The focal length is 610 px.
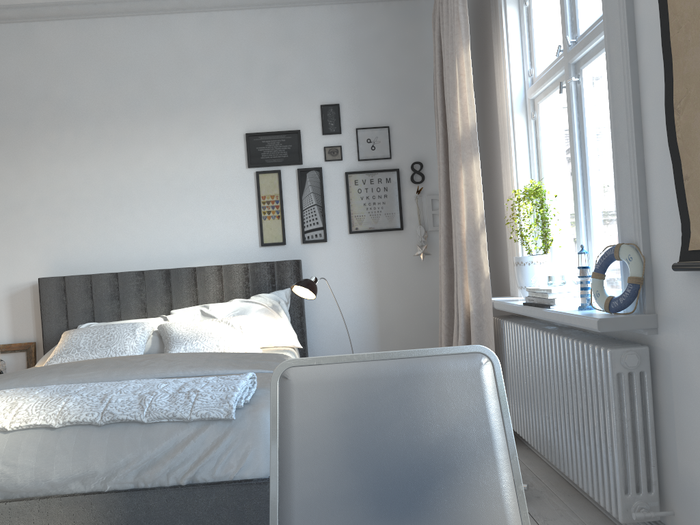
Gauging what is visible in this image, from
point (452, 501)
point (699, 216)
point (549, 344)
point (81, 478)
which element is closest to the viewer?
point (452, 501)

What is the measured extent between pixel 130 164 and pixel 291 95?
1.17 m

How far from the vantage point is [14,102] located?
402 centimetres

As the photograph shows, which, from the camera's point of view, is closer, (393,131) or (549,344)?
(549,344)

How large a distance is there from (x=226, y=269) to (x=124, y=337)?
0.85 metres

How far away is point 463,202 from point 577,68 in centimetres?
91

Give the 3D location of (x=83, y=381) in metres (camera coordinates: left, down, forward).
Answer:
(1.15, 0.46, 2.61)

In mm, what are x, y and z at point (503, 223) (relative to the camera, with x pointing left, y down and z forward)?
(-863, -280, 3410)

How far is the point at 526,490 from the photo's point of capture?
7.70 feet

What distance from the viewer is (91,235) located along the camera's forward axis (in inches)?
159

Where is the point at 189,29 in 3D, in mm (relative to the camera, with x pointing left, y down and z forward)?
(1072, -1635, 4053)

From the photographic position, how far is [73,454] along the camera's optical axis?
1846 mm

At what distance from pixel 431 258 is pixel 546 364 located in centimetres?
174

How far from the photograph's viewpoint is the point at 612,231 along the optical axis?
2.38 meters

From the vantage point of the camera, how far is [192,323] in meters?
3.40

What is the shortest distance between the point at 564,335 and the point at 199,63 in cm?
302

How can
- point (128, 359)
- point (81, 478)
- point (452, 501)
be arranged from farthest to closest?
1. point (128, 359)
2. point (81, 478)
3. point (452, 501)

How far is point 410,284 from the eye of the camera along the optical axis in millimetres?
4104

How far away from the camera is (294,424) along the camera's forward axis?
108cm

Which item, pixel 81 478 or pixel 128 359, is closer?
pixel 81 478

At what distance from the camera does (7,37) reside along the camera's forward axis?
4017mm

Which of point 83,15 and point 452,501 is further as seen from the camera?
point 83,15

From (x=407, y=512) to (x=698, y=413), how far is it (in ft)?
3.52
